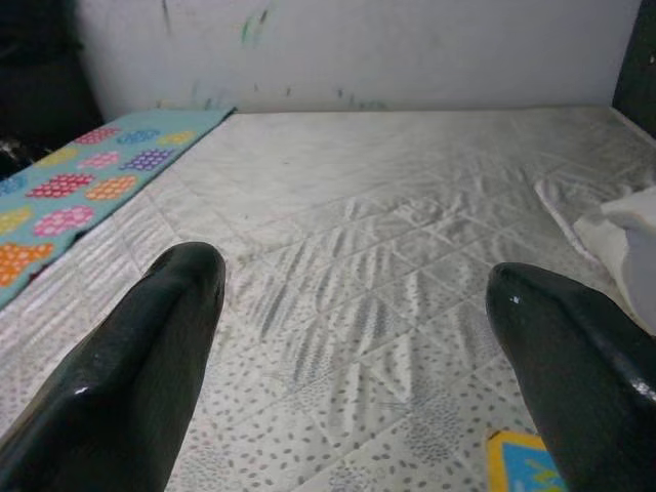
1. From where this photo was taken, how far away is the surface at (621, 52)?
1134 mm
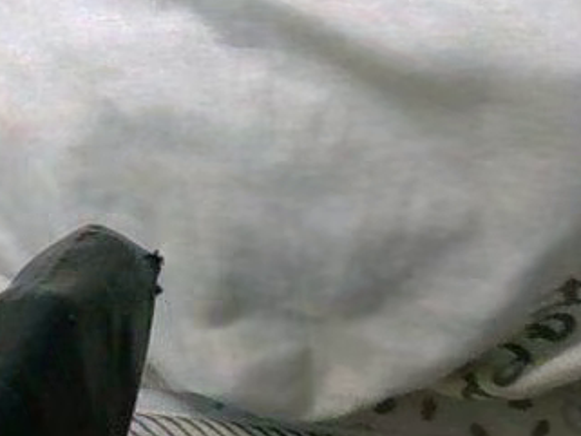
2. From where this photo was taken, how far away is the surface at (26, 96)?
200 mm
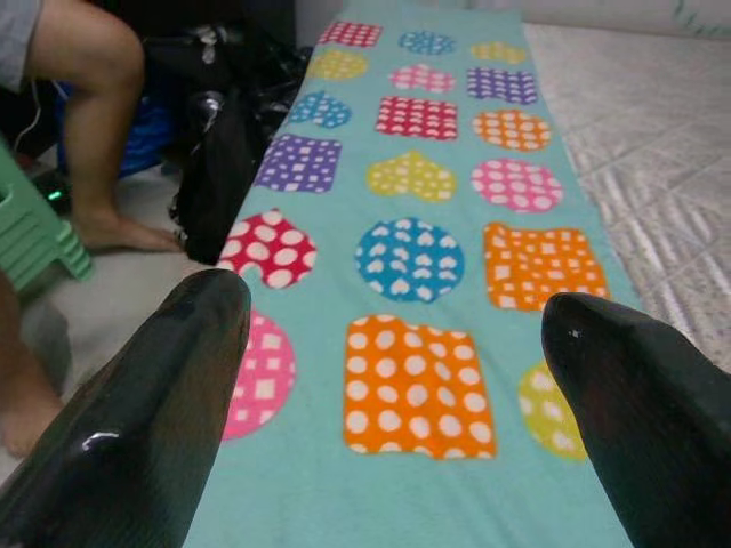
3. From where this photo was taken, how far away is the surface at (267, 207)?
573 mm
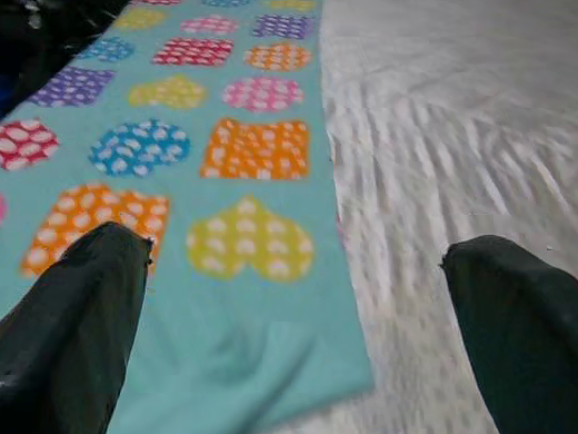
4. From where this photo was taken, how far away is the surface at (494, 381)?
86 mm
